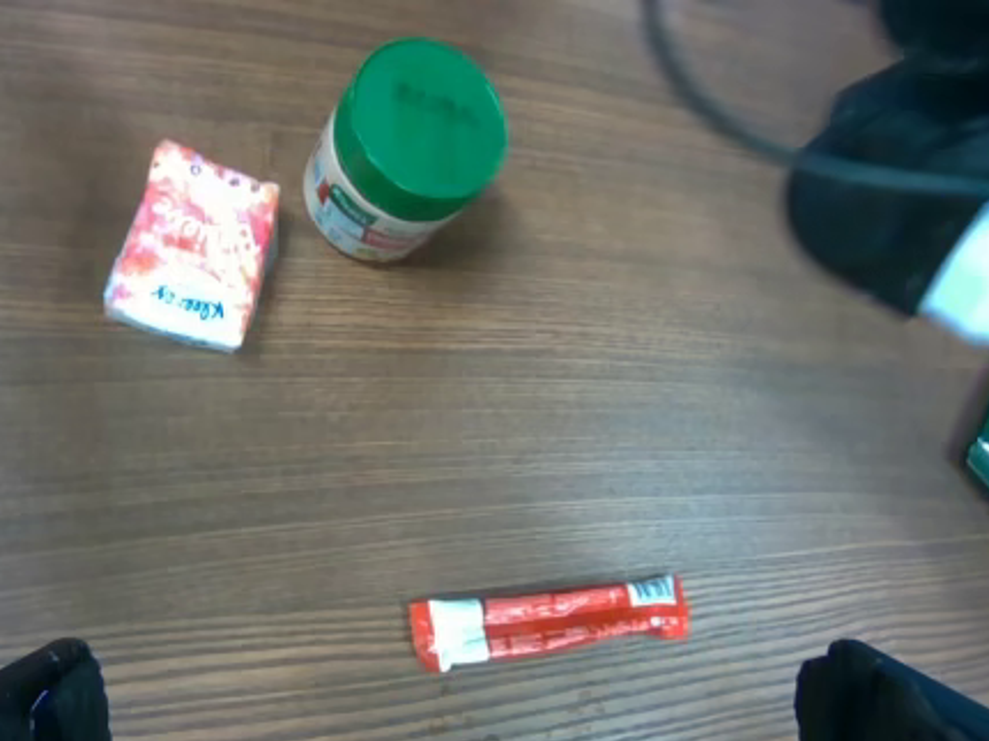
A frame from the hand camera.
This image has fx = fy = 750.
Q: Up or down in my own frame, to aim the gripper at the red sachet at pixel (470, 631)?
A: Down.
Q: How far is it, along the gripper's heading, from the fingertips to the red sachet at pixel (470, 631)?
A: 198 millimetres.
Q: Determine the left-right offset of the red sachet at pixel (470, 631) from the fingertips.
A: Right: 4 millimetres.
